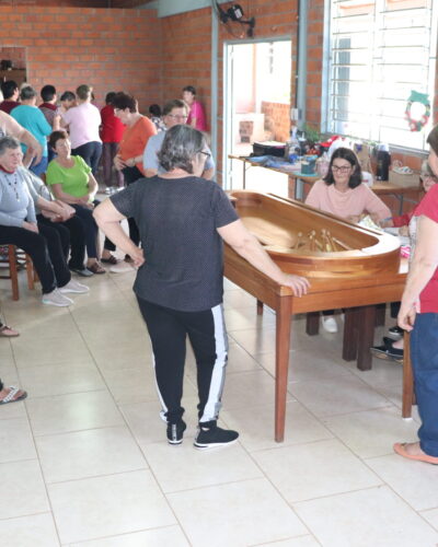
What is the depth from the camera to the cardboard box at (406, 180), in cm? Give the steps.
Edges: (389, 178), (419, 180)
True size across the view ≈ 21.8 cm
Size in pixels = √((419 - 389)² + (180 - 178)²) = 30 px
Focal length ≈ 720 px
Distance = focal length · true size / size in pixels = 720 · 21.8 / 30 = 523.2 cm
